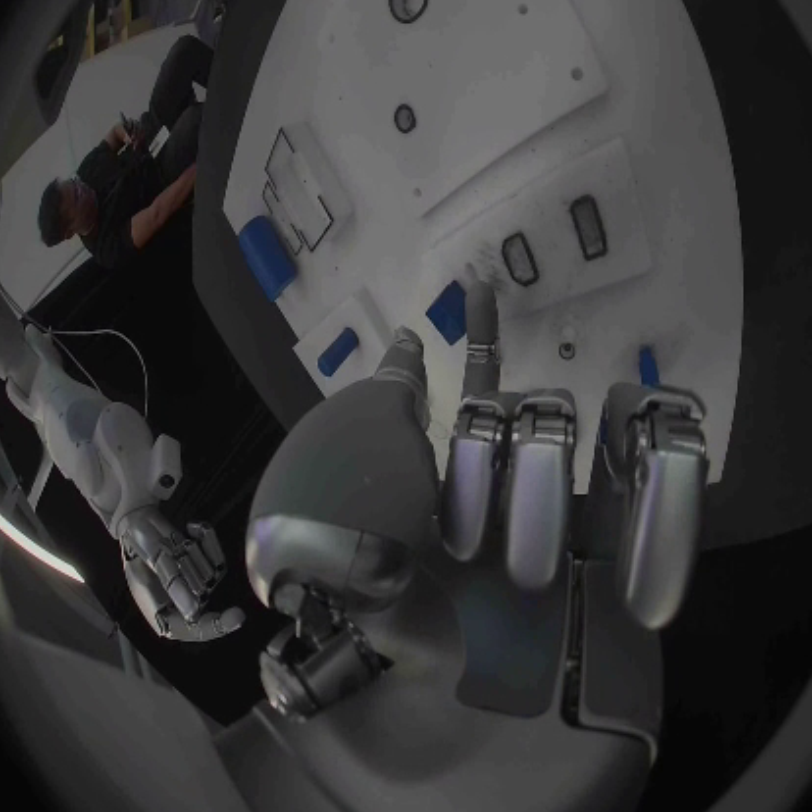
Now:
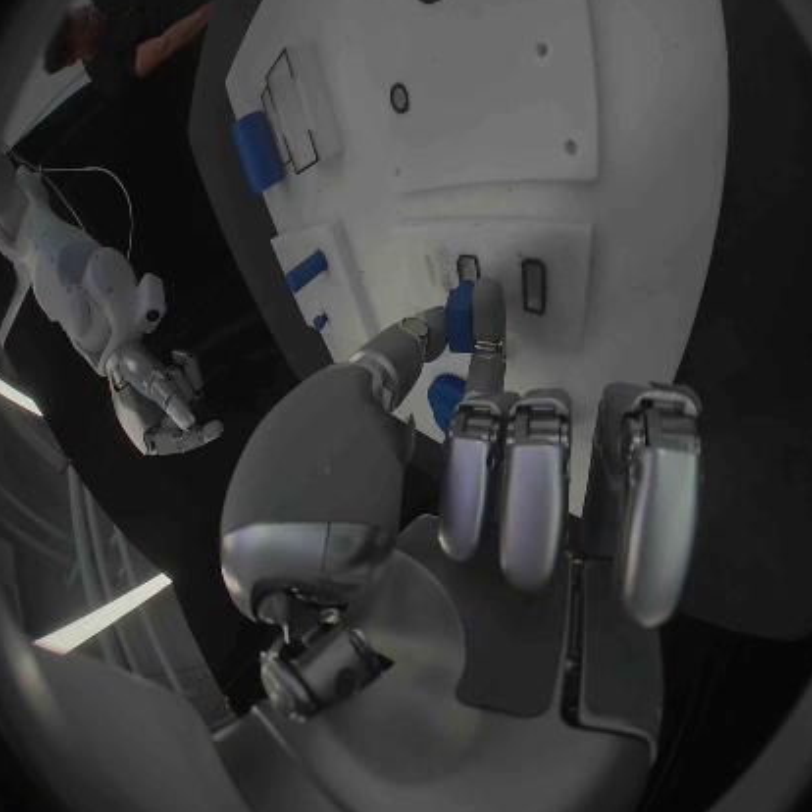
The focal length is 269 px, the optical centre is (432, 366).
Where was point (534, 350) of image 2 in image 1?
[605, 307]
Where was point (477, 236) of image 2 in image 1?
[517, 208]
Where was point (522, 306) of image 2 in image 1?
[583, 257]
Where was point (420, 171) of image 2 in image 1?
[442, 176]
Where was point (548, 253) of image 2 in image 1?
[592, 184]
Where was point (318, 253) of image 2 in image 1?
[346, 331]
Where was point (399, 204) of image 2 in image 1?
[424, 231]
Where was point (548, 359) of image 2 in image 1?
[622, 309]
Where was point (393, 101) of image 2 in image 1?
[398, 124]
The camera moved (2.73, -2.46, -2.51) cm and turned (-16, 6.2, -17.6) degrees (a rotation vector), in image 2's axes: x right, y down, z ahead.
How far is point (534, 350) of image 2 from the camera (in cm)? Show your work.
Same point in image 1: (605, 307)
Lens distortion: too large to triangulate
Depth: about 15.0 cm
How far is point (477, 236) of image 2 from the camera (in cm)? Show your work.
Same point in image 1: (517, 208)
Lens distortion: too large to triangulate
Depth: about 12.6 cm
